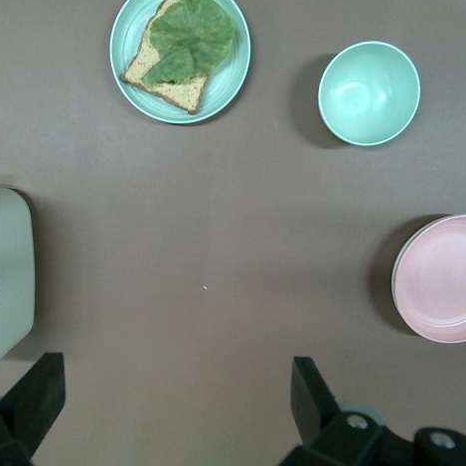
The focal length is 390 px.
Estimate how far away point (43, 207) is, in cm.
60.0
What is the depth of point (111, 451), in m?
0.67
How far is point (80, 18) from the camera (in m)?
0.55
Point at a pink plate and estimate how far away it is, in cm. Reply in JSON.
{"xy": [454, 277], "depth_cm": 58.1}
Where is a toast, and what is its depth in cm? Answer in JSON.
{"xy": [183, 95], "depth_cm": 54.7}
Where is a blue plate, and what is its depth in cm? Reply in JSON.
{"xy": [225, 83], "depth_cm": 55.5}
